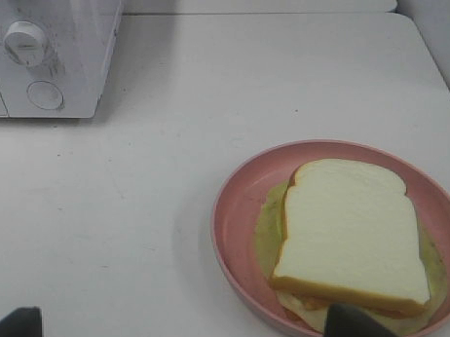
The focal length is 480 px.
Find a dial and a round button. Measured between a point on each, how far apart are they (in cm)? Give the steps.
Dial: pixel (24, 41), depth: about 43.5 cm
Round button: pixel (44, 94), depth: about 49.9 cm
Offset across the image: about 3.1 cm
Depth offset = 49.9 - 43.5 = 6.4 cm
Distance = sqrt(offset across the image^2 + depth offset^2) = sqrt(3.1^2 + 6.4^2) = 7.1 cm
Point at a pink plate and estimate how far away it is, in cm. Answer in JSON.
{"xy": [233, 208], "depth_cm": 44.2}
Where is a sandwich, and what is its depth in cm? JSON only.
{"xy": [350, 235], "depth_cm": 36.8}
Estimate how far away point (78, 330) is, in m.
0.380
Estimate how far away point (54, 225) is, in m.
0.449
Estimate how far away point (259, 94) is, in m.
0.567
